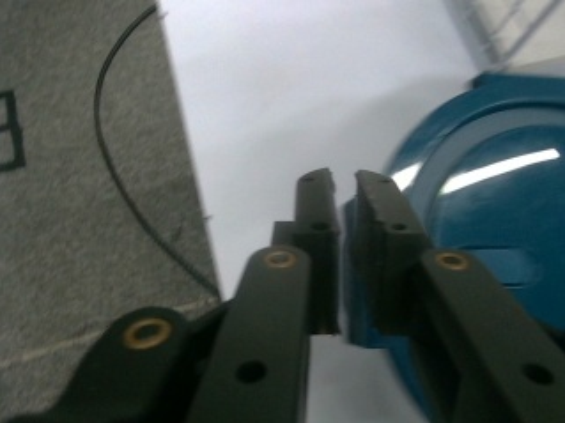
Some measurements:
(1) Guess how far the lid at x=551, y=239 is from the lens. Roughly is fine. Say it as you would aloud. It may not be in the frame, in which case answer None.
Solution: One hundred twenty-six millimetres.
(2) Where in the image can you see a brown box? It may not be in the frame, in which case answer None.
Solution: None
